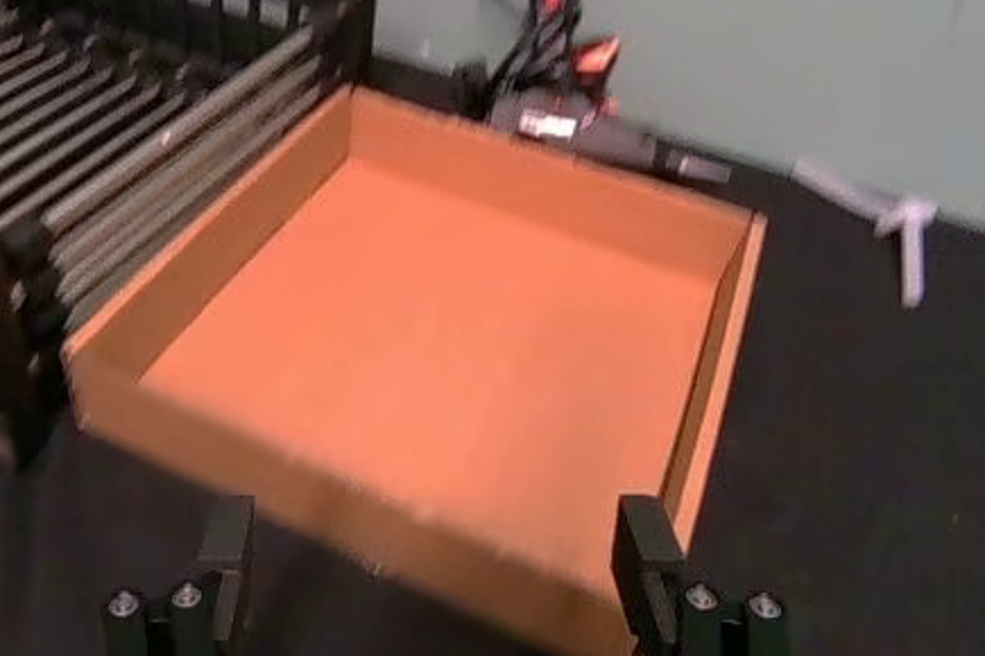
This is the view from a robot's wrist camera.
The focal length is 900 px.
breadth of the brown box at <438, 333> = 201 mm.
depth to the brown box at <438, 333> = 360 mm.
